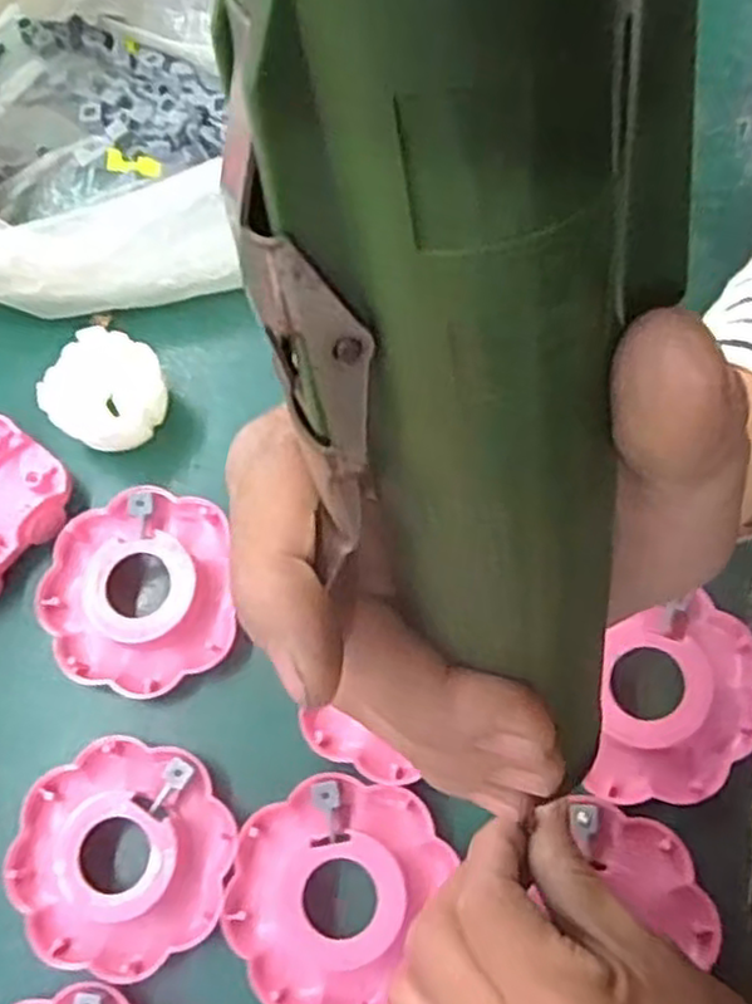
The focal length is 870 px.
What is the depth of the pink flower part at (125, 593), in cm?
36.0
